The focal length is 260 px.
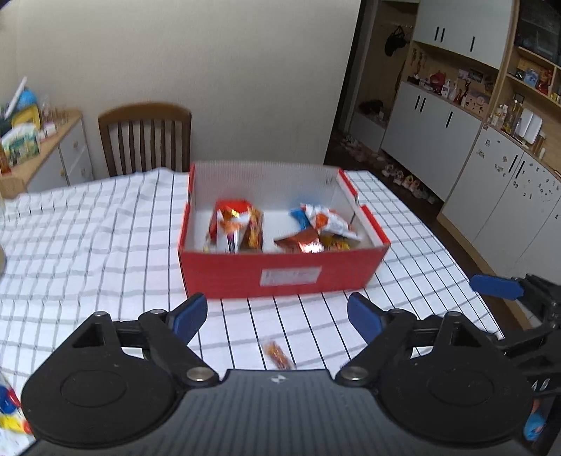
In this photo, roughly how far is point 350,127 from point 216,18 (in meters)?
2.50

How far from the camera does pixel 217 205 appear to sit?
0.47 metres

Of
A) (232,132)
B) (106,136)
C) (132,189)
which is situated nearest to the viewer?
(132,189)

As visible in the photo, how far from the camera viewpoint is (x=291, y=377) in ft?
0.20

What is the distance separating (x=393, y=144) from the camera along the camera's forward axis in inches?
93.84

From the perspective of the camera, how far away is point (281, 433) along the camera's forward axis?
4.2cm

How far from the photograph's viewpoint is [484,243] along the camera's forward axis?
1562 millimetres

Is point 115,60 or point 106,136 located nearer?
point 115,60

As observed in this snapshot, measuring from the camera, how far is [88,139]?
92.7 centimetres

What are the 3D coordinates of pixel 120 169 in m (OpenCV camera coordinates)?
(-0.765, -0.311, 1.086)

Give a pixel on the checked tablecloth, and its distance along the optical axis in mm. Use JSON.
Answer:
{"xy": [88, 246], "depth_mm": 381}

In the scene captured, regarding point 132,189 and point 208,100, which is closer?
point 132,189

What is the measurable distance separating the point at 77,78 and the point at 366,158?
8.556ft

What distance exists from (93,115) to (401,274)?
128.5cm

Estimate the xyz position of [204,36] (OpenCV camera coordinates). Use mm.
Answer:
(-303, -820, 830)

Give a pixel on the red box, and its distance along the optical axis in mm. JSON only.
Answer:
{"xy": [281, 277], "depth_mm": 341}

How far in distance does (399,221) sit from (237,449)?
62.3cm

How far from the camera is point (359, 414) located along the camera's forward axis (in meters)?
0.05

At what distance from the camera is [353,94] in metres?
2.73
